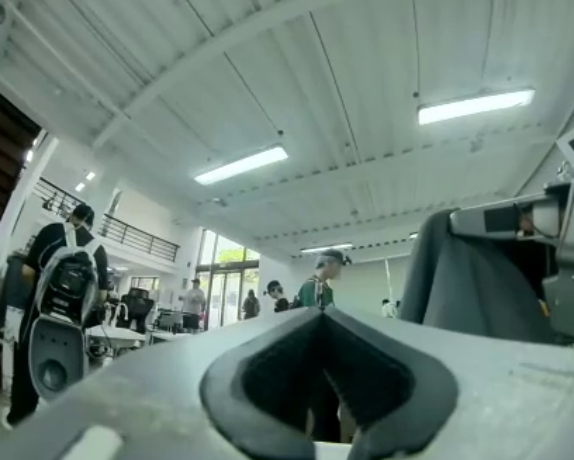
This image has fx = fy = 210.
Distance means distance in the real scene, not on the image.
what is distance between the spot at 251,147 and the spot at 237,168 ~327 mm
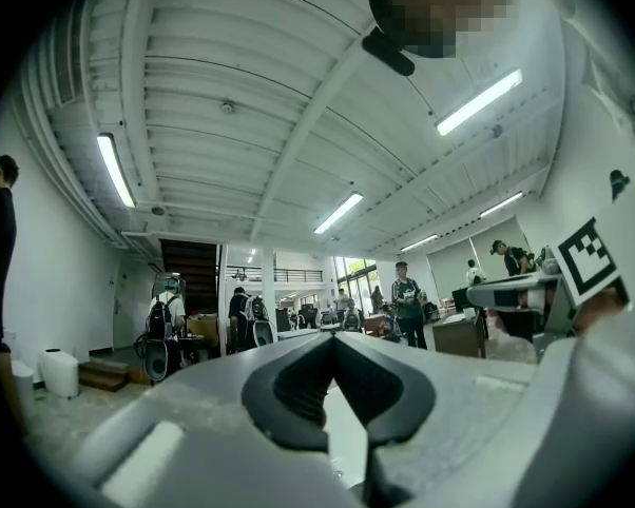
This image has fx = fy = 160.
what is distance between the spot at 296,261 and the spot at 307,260 ~402 mm
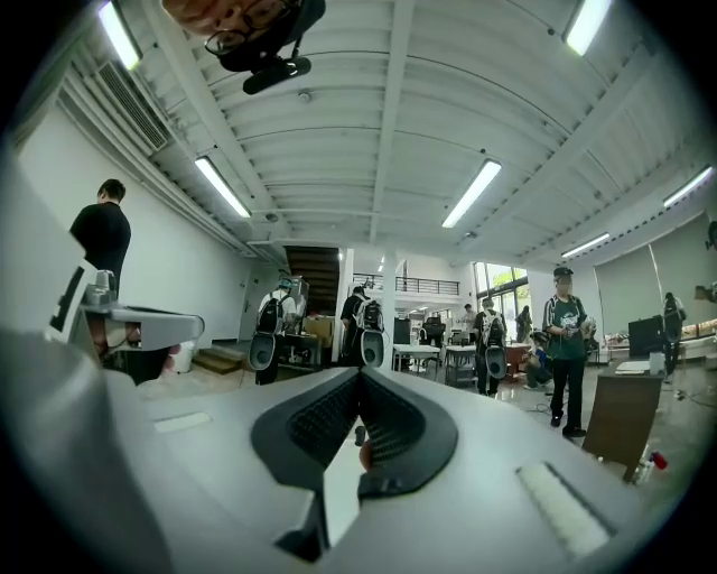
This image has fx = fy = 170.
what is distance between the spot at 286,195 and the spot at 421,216 ~2150 mm
